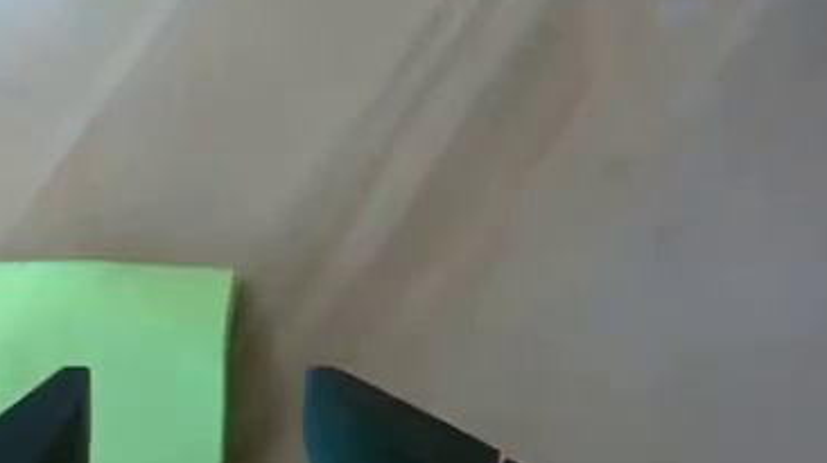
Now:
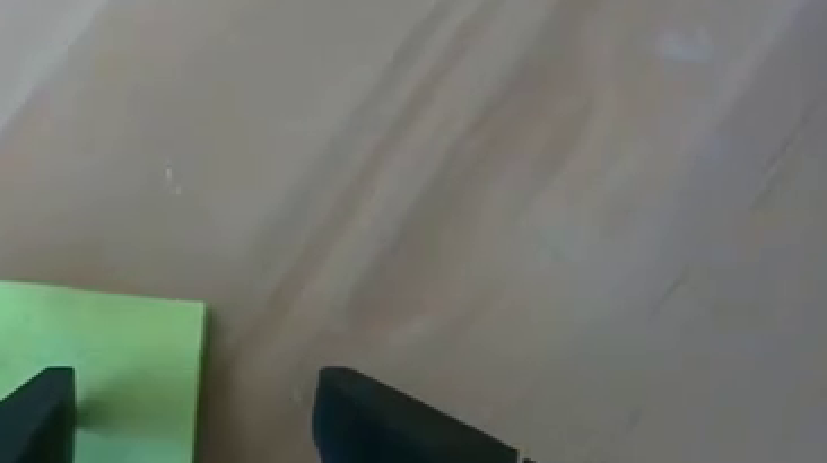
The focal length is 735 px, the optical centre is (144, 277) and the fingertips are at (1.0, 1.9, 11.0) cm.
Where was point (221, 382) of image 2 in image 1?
[261, 336]
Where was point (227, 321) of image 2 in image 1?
[263, 285]
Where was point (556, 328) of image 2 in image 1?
[557, 281]
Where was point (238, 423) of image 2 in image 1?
[278, 373]
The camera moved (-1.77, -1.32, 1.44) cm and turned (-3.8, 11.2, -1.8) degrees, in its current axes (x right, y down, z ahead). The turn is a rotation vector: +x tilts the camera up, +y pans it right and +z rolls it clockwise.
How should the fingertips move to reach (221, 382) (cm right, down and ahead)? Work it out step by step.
In image 1: (261, 336)
Lens distortion: small
With the camera's turn undone = (261, 336) rotated by (3.8, -11.2, 1.8) degrees = (115, 288)
Parallax in x = 115 - 221 = -106 px
Pixels from centre = 115 - 144 = -29 px
Depth = (focal length * move right - pixels from centre * move ahead) / parallax = (735 * (-1.77) - (-29) * 1.44) / (-106) = (-1300.95 - (-41.76)) / (-106) = -1259.19 / (-106) = 11.9 cm
Right of the camera = (x - centre x) * depth / focal length = (221 - 144) * 11.9 / 735 = 1.2 cm
Down from the camera = (y - centre y) * depth / focal length = (382 - 277) * 11.9 / 735 = 1.7 cm
From the fingertips = (right, down, depth) - fingertips = (1.2, 1.7, 11.9) - (1.0, 1.9, 11.0) = (0.2, -0.2, 0.9) cm
Between the fingers? maybe
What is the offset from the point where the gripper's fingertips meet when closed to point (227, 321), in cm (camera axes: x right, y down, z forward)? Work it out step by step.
In image 1: (263, 285)
Lens distortion: small
With the camera's turn undone = (263, 285) rotated by (3.8, -11.2, 1.8) degrees = (119, 238)
Parallax in x = 119 - 227 = -108 px
Pixels from centre = 119 - 144 = -25 px
Depth = (focal length * move right - pixels from centre * move ahead) / parallax = (735 * (-1.77) - (-25) * 1.44) / (-108) = (-1300.95 - (-36)) / (-108) = -1264.95 / (-108) = 11.7 cm
Right of the camera = (x - centre x) * depth / focal length = (227 - 144) * 11.7 / 735 = 1.3 cm
Down from the camera = (y - centre y) * depth / focal length = (321 - 277) * 11.7 / 735 = 0.7 cm
From the fingertips = (right, down, depth) - fingertips = (1.3, 0.7, 11.7) - (1.0, 1.9, 11.0) = (0.3, -1.2, 0.7) cm
Between the fingers? maybe
